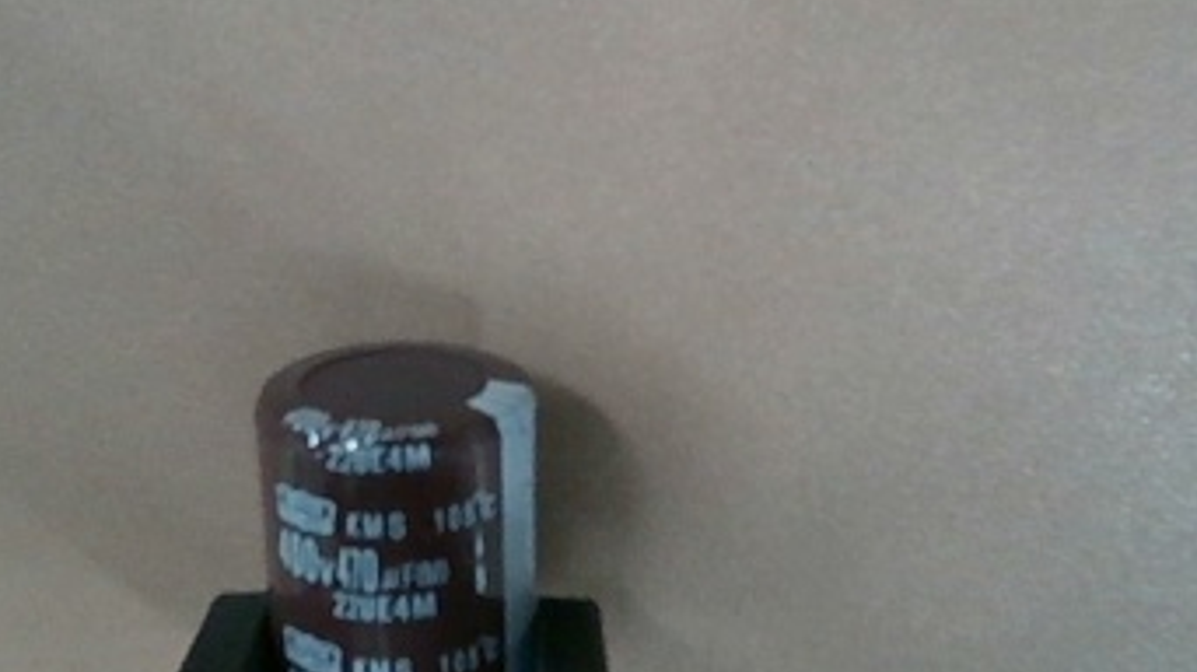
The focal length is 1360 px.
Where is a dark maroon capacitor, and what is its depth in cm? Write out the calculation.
Location: (393, 449)
Endpoints: (271, 589), (533, 589)
Apparent size = 533 - 271 = 262 px
True size: about 2.8 cm
Depth = focal length * true size / apparent size = 1360 * 2.8 / 262 = 14.5 cm
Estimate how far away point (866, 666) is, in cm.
16.8
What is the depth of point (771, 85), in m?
0.162
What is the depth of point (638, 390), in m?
0.167
